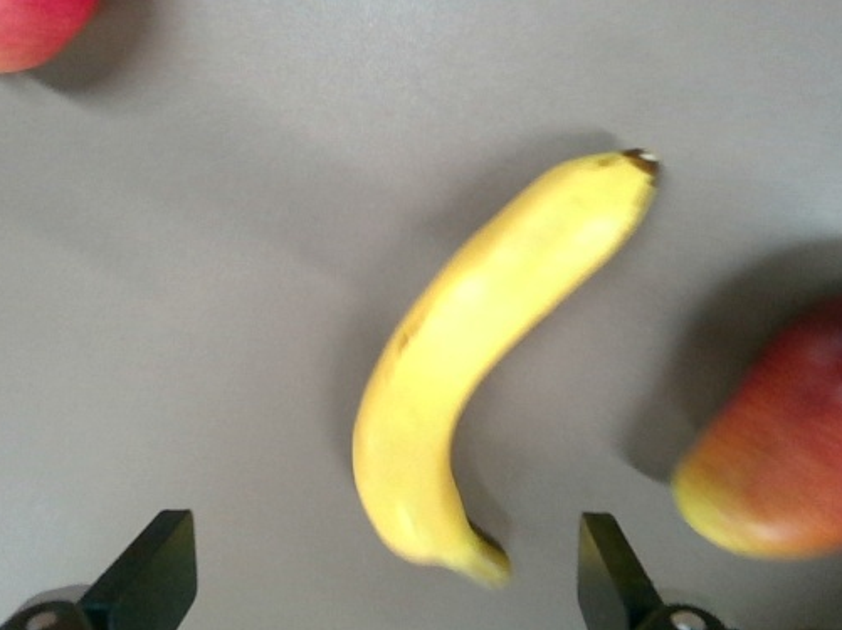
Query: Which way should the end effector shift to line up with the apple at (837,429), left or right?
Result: Right.
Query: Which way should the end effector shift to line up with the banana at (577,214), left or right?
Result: Right.
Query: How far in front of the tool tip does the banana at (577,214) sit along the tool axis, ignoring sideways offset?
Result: Approximately 5.7 centimeters.
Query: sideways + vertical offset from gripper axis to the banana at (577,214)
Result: 5.9 centimeters to the right, 8.6 centimeters up.
